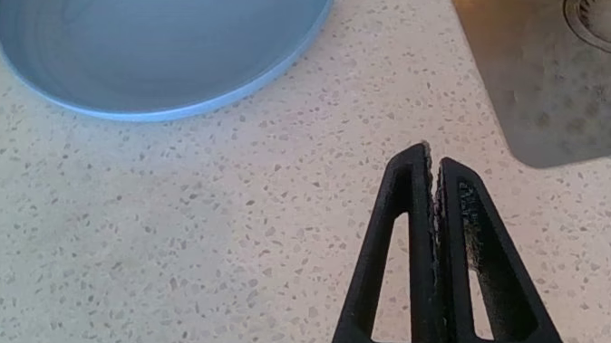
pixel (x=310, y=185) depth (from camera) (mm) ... 311
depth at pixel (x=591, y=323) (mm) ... 250
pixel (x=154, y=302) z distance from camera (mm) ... 289
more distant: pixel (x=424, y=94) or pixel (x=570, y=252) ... pixel (x=424, y=94)
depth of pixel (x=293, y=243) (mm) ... 295
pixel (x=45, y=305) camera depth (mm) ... 297
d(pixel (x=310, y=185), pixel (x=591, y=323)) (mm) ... 153
